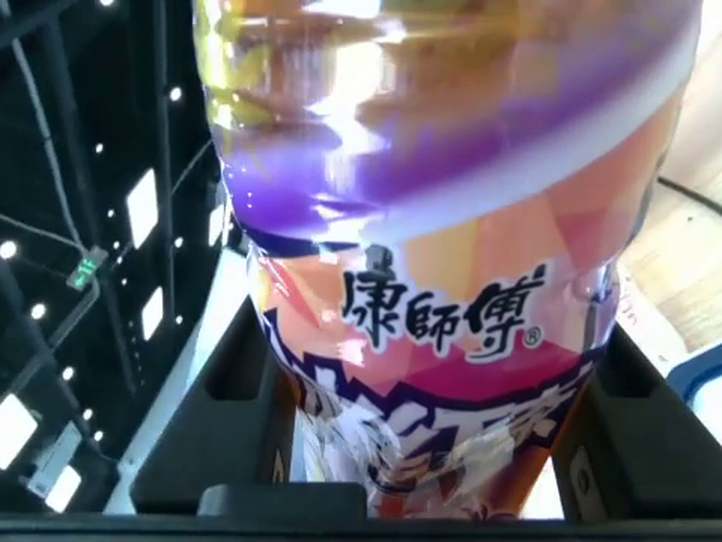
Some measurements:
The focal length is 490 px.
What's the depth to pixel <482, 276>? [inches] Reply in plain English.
Seen from the camera, pixel <482, 276> lies at a depth of 2.4in.

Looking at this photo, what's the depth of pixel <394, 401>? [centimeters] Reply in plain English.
Pixel <394, 401> appears at a camera distance of 7.2cm.

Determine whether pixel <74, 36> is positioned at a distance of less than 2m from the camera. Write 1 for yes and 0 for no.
0

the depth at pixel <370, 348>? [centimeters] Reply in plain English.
The distance between the lens and pixel <370, 348> is 6.8cm.

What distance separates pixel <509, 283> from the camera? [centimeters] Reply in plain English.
The estimated depth of pixel <509, 283> from the camera is 6.2cm.

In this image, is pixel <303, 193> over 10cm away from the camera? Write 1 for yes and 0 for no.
0

